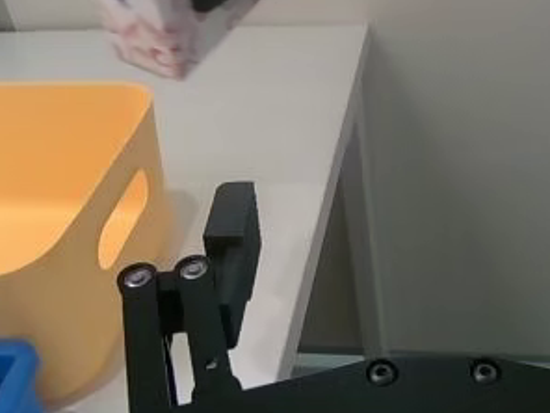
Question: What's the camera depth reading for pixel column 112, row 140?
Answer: 52.6 centimeters

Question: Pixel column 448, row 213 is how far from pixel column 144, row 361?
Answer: 90.7 centimeters

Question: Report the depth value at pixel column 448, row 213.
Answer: 101.8 centimeters

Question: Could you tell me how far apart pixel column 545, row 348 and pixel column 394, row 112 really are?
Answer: 51.5 centimeters

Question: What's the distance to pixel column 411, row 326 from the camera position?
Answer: 118.7 centimeters

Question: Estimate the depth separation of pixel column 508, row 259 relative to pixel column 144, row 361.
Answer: 90.4 centimeters

